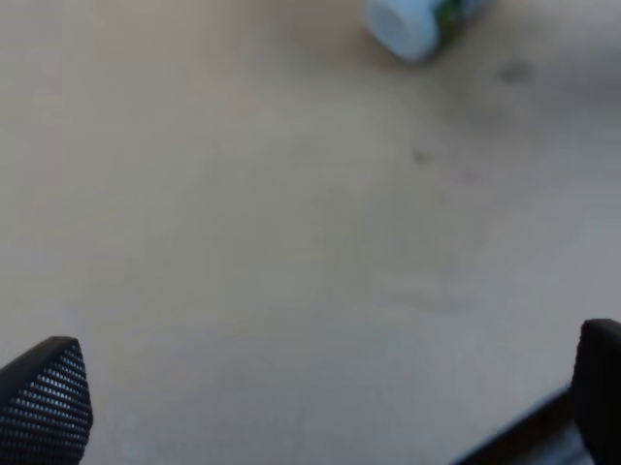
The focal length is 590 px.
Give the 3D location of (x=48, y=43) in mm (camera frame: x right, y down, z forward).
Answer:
(-187, -135, 421)

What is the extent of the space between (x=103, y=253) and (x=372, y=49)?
22.2cm

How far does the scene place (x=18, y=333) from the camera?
1.168 feet

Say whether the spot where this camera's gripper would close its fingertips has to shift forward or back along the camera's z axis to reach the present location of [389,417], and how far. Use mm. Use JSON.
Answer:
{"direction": "forward", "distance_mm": 211}

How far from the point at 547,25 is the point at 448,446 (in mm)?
281

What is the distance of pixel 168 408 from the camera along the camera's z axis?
0.338 metres

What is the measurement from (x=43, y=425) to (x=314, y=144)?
0.301m

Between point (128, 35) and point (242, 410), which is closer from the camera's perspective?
point (242, 410)

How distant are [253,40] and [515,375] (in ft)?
0.906

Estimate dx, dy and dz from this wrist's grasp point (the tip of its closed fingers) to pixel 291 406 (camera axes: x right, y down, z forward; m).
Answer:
(-0.016, 0.070, 0.215)

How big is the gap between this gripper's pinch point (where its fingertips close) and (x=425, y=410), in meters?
0.231

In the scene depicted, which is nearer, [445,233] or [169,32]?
[445,233]

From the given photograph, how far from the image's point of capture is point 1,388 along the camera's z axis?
9.5cm

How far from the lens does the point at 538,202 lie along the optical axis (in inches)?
14.40

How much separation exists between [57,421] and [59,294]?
0.277 m

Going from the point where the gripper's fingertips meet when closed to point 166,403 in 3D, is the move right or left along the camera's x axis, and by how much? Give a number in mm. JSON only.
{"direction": "left", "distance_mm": 87}

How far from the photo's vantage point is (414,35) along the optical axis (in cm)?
37.8

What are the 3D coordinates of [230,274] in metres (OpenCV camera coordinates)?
(-0.051, 0.025, 0.360)

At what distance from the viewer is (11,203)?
0.383 m

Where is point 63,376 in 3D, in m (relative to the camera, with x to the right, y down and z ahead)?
(-0.046, 0.026, 0.109)

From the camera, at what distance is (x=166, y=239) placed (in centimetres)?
36.9

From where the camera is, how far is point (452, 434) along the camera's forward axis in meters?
0.327

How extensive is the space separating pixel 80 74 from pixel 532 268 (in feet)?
1.062

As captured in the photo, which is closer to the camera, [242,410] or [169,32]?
[242,410]

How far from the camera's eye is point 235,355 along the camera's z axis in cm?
34.5
